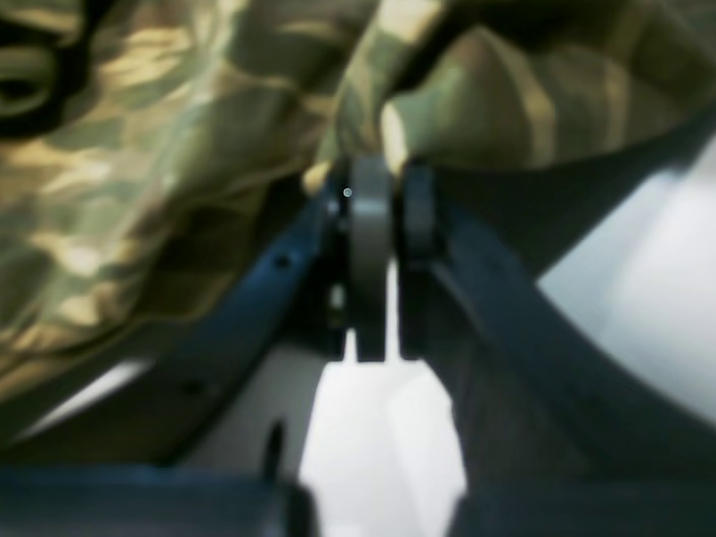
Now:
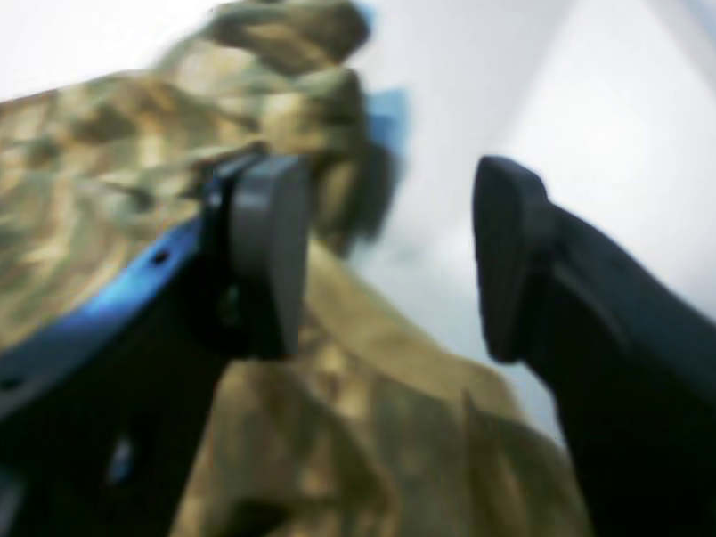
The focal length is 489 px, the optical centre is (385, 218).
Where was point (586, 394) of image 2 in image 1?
on the gripper
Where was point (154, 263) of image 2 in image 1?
on the gripper
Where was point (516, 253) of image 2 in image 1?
on the gripper
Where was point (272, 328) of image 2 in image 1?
on the gripper
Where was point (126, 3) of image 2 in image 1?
out of view
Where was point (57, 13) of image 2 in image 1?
out of view
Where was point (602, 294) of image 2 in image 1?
on the gripper
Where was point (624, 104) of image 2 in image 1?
out of view
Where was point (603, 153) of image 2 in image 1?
out of view
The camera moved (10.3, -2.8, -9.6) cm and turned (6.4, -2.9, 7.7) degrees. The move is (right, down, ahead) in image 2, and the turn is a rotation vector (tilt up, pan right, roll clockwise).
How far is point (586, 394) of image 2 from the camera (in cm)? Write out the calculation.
In image 1: it moves with the camera, so can't triangulate
Depth ≈ 7.2 cm
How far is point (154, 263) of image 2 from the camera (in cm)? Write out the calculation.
In image 1: it moves with the camera, so can't triangulate
Depth ≈ 8.2 cm
